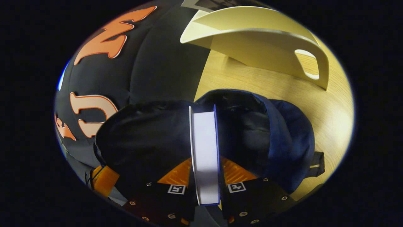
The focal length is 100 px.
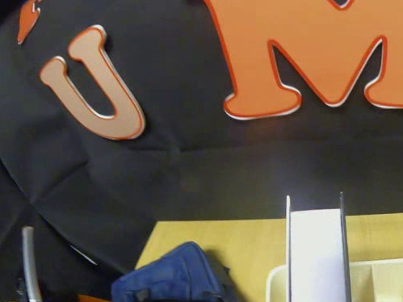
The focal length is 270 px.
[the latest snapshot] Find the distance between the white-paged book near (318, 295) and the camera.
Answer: About 9.8 cm.
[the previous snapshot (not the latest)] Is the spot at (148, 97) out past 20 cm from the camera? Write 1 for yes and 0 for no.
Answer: 1
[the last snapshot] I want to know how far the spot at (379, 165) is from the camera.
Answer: Roughly 38.0 cm from the viewpoint.
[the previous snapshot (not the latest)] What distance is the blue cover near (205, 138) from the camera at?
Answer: Around 12.3 cm.
